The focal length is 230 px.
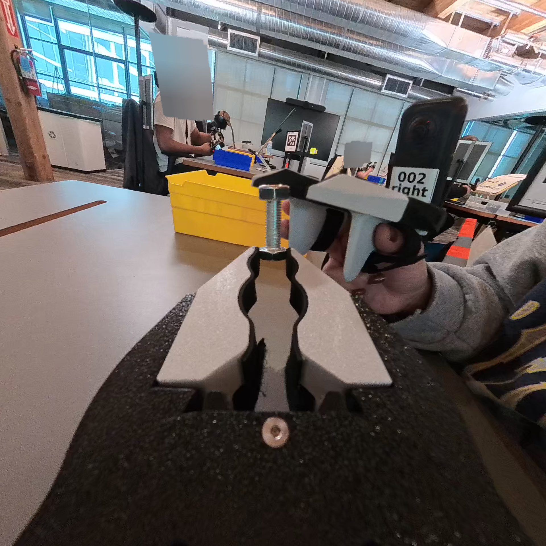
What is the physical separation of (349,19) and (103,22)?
14.134ft

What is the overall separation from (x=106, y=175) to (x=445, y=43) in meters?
5.887

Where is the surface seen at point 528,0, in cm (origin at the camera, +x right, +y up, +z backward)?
(368.7, 393.8, -330.6)

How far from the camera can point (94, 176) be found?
3479mm

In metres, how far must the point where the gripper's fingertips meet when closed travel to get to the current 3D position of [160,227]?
0.392

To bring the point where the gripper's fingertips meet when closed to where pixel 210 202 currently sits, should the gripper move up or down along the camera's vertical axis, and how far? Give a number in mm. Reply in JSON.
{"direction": "up", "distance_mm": 111}

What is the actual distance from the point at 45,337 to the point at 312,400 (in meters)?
0.231

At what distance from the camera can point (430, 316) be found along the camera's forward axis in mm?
229

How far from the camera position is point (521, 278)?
0.836ft

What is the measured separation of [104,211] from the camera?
479 millimetres

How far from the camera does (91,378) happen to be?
171 millimetres

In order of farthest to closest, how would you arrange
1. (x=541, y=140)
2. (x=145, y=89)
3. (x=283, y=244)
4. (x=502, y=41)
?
(x=541, y=140) > (x=502, y=41) > (x=145, y=89) > (x=283, y=244)

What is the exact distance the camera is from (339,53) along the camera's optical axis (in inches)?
172.26

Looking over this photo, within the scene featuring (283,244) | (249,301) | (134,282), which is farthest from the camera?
(283,244)

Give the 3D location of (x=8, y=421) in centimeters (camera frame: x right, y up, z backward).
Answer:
(-16.0, -9.0, -13.9)

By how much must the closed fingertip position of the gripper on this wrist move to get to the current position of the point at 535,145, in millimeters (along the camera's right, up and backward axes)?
(5335, 2576, -4512)

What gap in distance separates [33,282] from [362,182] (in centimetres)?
33.9

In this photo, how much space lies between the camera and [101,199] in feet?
1.795

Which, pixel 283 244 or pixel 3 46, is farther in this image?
pixel 3 46

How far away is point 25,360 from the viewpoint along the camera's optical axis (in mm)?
173

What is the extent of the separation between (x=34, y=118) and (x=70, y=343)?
3813 millimetres

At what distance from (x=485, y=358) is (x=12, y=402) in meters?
0.404

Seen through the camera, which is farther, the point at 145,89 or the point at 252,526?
the point at 145,89

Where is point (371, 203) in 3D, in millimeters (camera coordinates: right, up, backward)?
(51, 36, -118)

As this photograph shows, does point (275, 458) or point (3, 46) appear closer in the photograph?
point (275, 458)

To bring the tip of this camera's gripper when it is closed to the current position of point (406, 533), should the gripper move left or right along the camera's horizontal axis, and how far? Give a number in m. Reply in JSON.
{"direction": "right", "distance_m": 0.022}

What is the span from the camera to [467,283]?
242 mm
